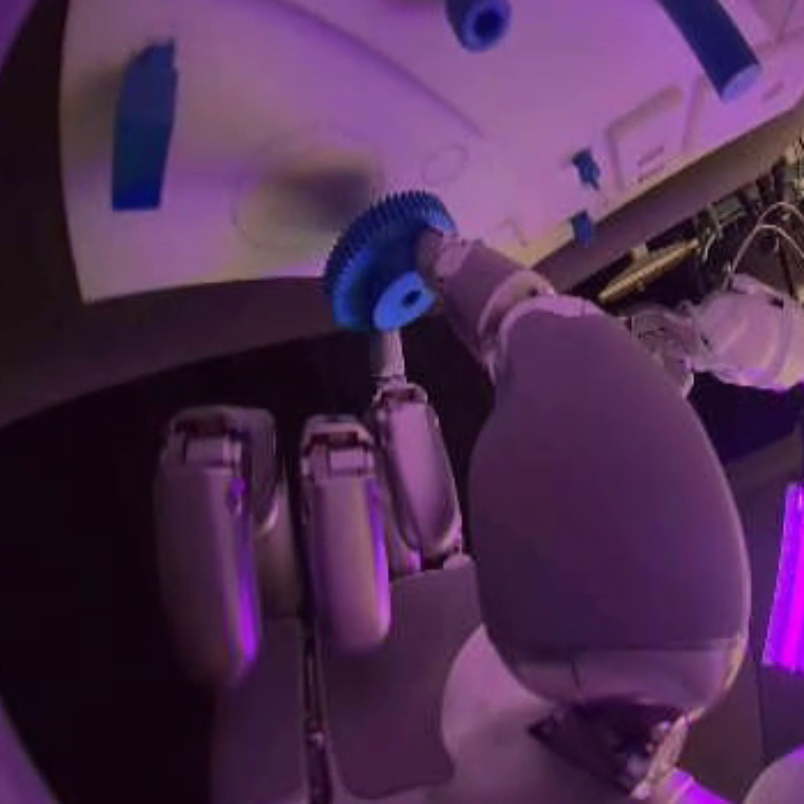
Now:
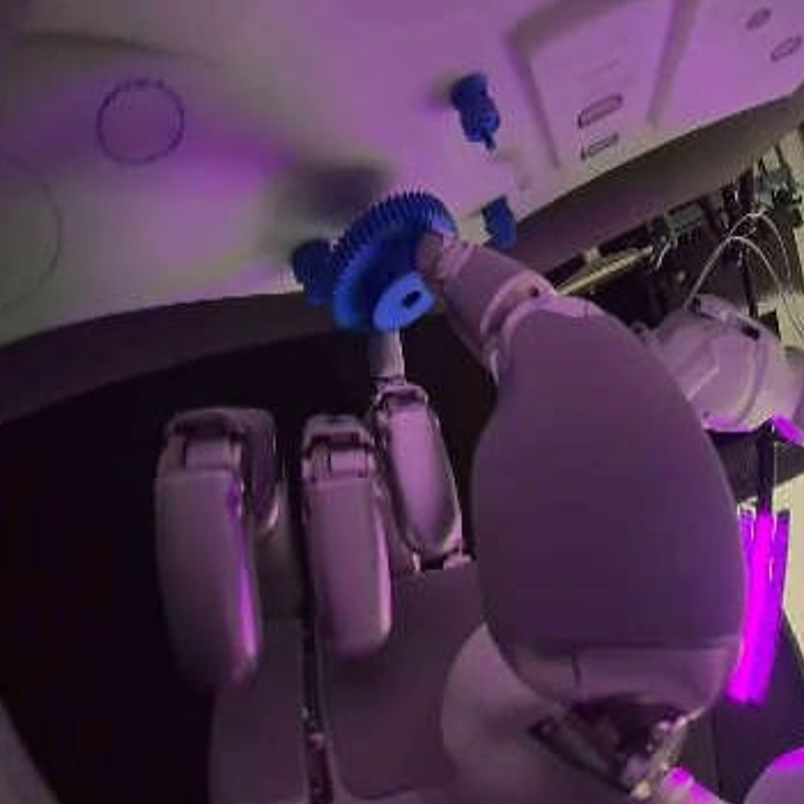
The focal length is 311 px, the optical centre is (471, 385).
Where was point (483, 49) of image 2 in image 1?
[592, 136]
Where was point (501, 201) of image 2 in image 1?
[584, 214]
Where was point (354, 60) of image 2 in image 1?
[536, 146]
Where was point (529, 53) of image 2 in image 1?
[616, 137]
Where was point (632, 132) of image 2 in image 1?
[672, 161]
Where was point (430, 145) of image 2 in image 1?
[554, 184]
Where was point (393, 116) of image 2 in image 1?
[542, 170]
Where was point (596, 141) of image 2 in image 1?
[648, 171]
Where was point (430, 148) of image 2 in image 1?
[553, 185]
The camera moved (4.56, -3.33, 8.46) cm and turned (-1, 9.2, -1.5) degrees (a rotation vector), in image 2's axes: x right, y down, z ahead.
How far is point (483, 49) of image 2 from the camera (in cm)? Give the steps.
Match in image 1: (592, 136)
Lens distortion: too large to triangulate
Depth ≈ 7.8 cm
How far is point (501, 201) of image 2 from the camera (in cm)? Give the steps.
Match in image 1: (584, 214)
Lens distortion: too large to triangulate
Depth ≈ 19.2 cm
